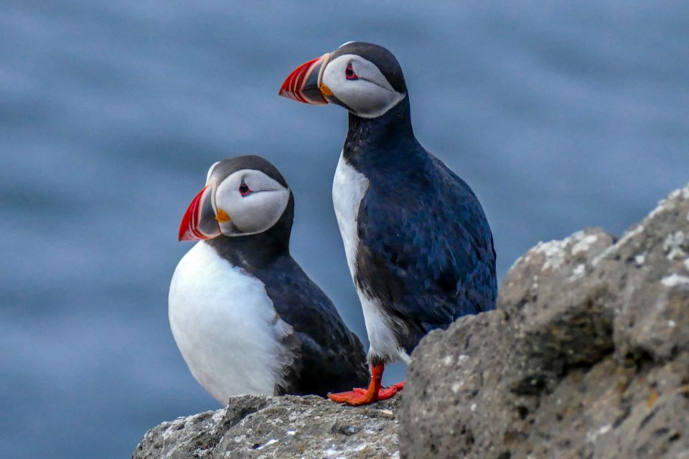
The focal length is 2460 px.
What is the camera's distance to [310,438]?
7105 millimetres

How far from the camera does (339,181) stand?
1068cm

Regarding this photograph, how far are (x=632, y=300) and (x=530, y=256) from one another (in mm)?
648

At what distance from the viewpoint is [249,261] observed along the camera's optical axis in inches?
423

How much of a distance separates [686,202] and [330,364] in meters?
6.58

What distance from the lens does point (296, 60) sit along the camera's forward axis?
71.1ft

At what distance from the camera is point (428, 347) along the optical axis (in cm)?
575

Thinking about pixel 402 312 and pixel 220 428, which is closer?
pixel 220 428

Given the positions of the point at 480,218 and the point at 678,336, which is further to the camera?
the point at 480,218

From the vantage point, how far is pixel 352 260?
10.6 m

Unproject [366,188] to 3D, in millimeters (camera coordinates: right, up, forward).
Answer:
(93, 172, 10422)

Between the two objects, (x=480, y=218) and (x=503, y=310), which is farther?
(x=480, y=218)

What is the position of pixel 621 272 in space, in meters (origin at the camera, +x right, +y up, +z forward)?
(0.48, -0.07, 4.24)

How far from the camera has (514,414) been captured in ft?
15.9

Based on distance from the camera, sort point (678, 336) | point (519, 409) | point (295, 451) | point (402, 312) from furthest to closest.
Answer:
point (402, 312)
point (295, 451)
point (519, 409)
point (678, 336)

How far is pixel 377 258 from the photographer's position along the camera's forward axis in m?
10.2

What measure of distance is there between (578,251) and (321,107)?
1727 cm

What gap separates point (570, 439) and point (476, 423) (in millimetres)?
602

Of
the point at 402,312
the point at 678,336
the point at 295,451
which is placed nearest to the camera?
the point at 678,336

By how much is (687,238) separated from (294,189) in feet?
51.8

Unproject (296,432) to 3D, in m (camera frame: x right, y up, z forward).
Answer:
(-0.14, -0.60, 7.22)

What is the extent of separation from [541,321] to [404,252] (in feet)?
18.9

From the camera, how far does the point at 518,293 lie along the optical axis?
184 inches
